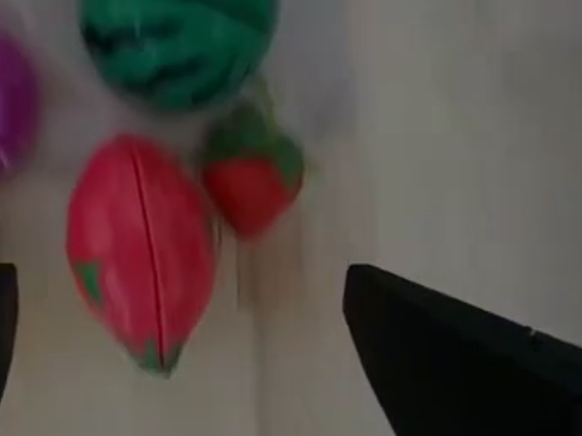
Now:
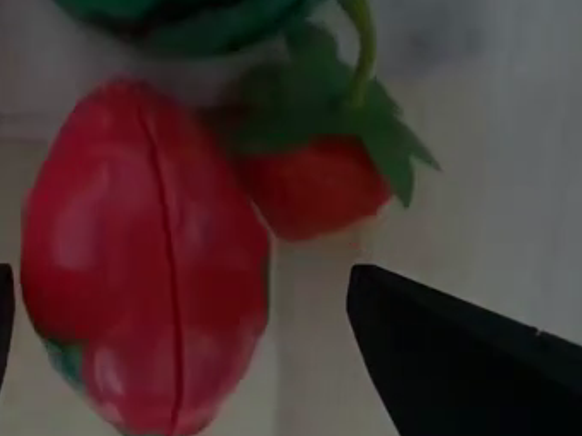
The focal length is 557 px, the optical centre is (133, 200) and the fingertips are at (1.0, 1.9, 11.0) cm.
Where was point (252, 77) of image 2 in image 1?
[216, 131]
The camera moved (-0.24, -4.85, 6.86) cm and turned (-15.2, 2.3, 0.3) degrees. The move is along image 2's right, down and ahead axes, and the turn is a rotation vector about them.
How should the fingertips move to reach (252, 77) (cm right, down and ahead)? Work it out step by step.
Same point in image 1: (216, 131)
Lens distortion: small
Corrected for the turn = (216, 131) rotated by (15.2, -2.3, -0.3) degrees = (197, -28)
Parallax in y = -28 - 77 = -105 px
Pixels from centre = -28 - 200 = -228 px
Depth = (focal length × move down - pixels from centre × move ahead) / parallax = (557 × (-4.85) - (-228) × 6.86) / (-105) = (-2701.45 - (-1564.08)) / (-105) = -1137.37 / (-105) = 10.8 cm
Right of the camera = (x - centre x) × depth / focal length = (252 - 133) × 10.8 / 557 = 2.3 cm
Down from the camera = (y - centre y) × depth / focal length = (77 - 200) × 10.8 / 557 = -2.4 cm
From the fingertips = (right, down, depth) - fingertips = (2.3, -2.4, 10.8) - (1.0, 1.9, 11.0) = (1.3, -4.3, -0.2) cm
Would closing now pinch that exact spot? no
